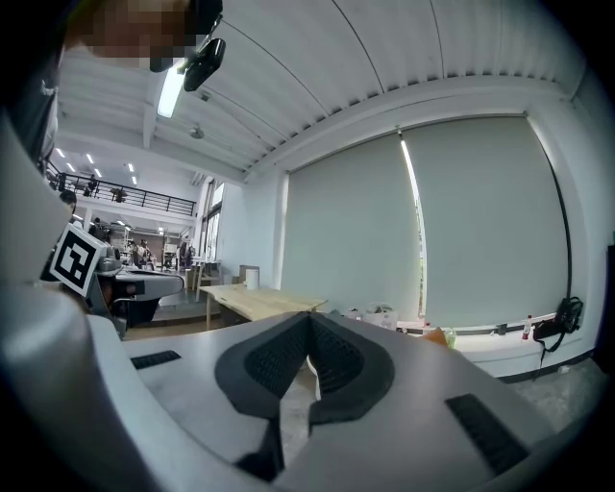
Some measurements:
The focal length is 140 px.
The distance from the camera to the spot at pixel [406, 121] is 3.7 feet.
Comparing the spot at pixel [319, 137] with the spot at pixel [206, 222], the nearer to the camera is the spot at pixel [319, 137].
The estimated depth of the spot at pixel [345, 118] from the camera is 4.5 feet.
The distance between the camera and the spot at pixel [253, 274] comes out to 5.6 feet.
Relative to the camera, the spot at pixel [374, 281] sits at a depth of 4.4 feet.
In camera coordinates, the spot at pixel [300, 232] has a depth of 6.5 feet.
